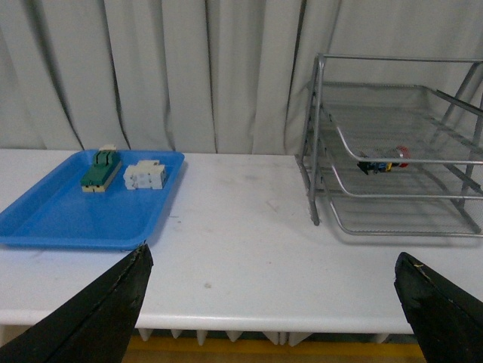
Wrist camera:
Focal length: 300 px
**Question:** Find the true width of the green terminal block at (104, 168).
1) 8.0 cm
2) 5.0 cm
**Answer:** 2

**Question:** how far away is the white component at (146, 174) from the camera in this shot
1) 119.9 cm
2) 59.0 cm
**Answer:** 2

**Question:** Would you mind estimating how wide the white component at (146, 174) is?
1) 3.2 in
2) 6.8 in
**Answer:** 1

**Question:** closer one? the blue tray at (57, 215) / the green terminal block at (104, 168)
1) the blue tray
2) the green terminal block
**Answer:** 1

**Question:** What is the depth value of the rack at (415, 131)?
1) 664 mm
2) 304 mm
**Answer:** 1

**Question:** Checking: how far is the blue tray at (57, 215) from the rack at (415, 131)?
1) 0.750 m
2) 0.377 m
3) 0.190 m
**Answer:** 1

